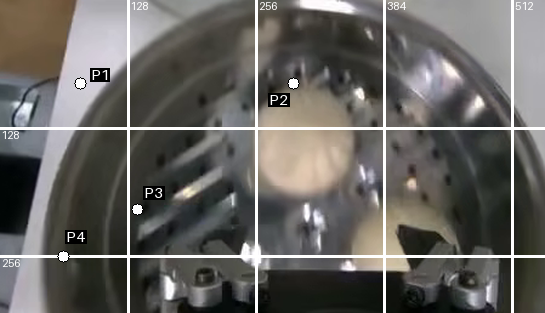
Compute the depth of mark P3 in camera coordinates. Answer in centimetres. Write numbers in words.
Thirty centimetres.
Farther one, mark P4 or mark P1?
Mark P1.
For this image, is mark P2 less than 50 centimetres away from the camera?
Yes.
